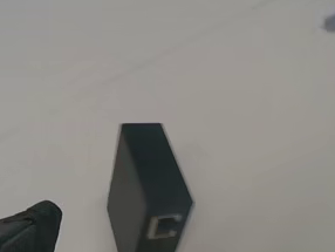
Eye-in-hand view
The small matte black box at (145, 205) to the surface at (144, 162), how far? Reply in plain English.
The distance separating the small matte black box at (145, 205) and the surface at (144, 162) is roughly 2.0 centimeters.
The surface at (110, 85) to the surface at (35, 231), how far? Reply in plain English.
The distance separating the surface at (110, 85) and the surface at (35, 231) is roughly 19.9 centimeters.
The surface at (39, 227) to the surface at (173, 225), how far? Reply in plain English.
The distance separating the surface at (39, 227) and the surface at (173, 225) is roughly 7.9 centimeters.
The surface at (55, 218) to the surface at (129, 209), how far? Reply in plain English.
The distance separating the surface at (55, 218) and the surface at (129, 209) is roughly 7.7 centimeters.
